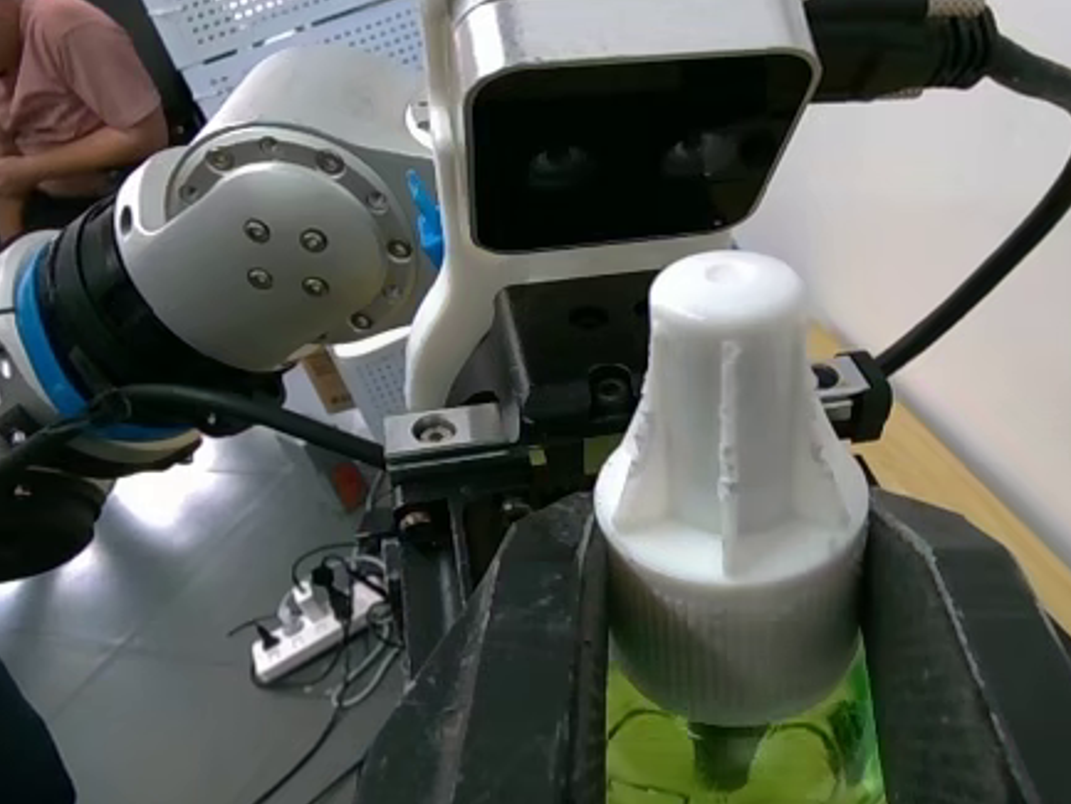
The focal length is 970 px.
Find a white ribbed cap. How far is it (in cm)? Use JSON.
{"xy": [728, 498], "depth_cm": 8.3}
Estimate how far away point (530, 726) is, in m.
0.063
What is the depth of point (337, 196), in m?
0.214
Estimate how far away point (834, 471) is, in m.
0.088
